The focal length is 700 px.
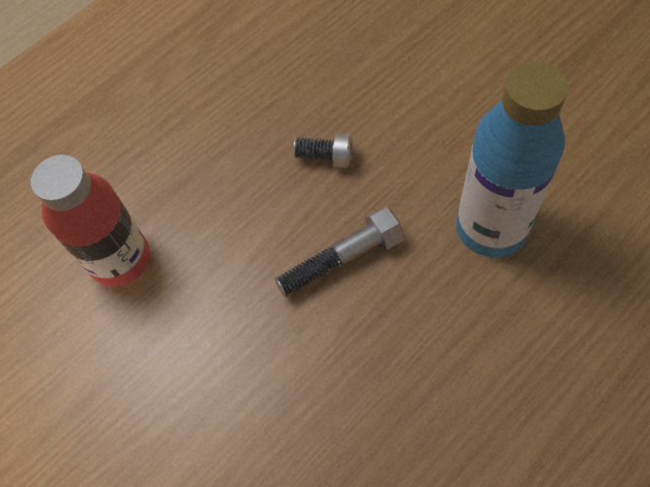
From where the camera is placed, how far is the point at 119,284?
482mm

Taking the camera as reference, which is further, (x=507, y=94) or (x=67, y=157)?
(x=67, y=157)

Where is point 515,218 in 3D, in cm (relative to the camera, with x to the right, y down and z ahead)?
(11.4, -1.5, 42.6)

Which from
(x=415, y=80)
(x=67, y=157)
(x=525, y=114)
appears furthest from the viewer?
(x=415, y=80)

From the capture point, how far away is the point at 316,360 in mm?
451

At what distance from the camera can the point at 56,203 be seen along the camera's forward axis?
39.5 centimetres

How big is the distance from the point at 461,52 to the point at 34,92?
34.3 centimetres

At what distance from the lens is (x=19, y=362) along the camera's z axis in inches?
18.24

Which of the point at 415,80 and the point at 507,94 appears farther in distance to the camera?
the point at 415,80

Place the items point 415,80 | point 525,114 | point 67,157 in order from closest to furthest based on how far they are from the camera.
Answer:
point 525,114, point 67,157, point 415,80

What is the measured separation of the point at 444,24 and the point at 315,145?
0.531 ft

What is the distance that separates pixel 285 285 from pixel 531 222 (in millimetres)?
161

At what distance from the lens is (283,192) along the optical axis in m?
0.508

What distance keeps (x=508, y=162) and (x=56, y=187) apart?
0.820ft

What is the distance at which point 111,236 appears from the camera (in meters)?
0.433

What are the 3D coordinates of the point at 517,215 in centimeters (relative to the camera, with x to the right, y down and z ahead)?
(11.5, -1.6, 42.3)

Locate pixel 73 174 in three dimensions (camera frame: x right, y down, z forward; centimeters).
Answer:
(-14.3, -3.9, 39.8)

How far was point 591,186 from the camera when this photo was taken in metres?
0.494

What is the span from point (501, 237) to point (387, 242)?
73mm

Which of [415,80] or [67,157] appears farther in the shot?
[415,80]

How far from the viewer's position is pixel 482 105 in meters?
0.530

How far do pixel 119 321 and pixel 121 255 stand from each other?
4.9 cm

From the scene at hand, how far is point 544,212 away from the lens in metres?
0.488
